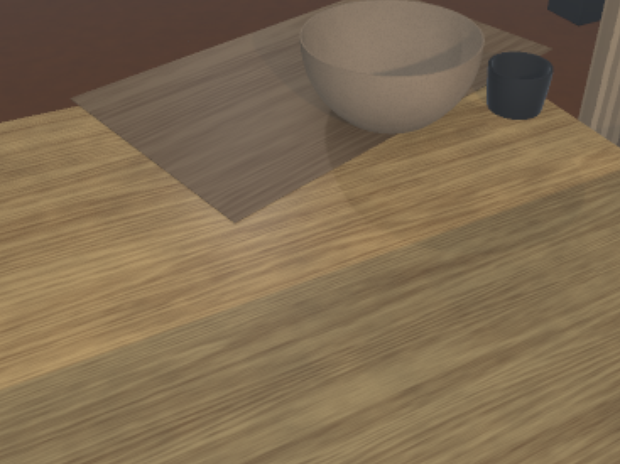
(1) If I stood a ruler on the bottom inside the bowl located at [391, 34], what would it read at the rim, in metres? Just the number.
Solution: 0.086
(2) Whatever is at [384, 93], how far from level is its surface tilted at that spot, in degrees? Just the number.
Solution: 83
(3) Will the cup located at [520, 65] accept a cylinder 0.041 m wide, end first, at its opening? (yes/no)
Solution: Yes
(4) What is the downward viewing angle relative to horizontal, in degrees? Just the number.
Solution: 40
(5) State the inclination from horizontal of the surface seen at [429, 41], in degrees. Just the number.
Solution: 70
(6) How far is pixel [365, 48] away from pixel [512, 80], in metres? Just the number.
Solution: 0.190
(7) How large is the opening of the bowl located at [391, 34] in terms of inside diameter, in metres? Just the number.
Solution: 0.193
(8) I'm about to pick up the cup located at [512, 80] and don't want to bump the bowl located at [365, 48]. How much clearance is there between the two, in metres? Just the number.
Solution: 0.016
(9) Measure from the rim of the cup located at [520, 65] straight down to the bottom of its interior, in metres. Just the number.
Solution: 0.045
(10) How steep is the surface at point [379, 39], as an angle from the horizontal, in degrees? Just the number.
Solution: 67
